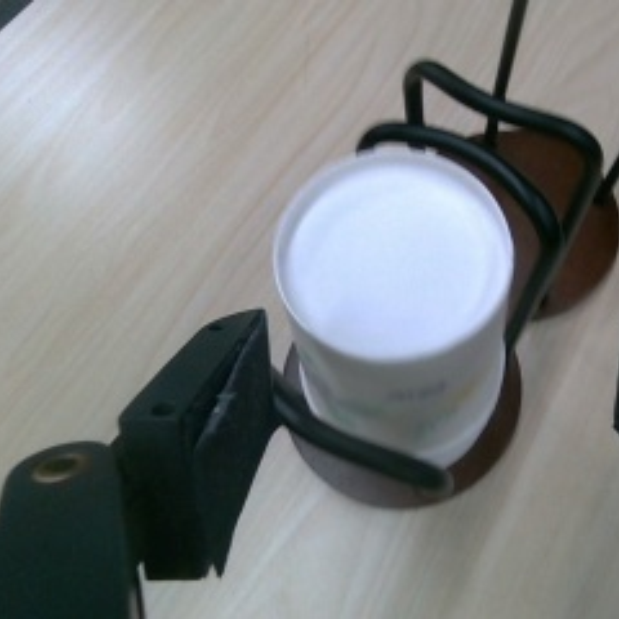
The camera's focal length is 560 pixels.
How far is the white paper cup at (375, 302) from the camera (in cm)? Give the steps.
Real size ≈ 5.3 cm
Edge pixels: (283, 295), (504, 314)
Size in pixels = √((504 − 283)² + (314 − 295)²) = 222 px
Depth = focal length × real size / size in pixels = 560 × 5.3 / 222 = 13.4 cm
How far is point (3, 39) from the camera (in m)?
0.35
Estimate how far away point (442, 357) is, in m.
0.13
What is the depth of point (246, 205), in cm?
30.1
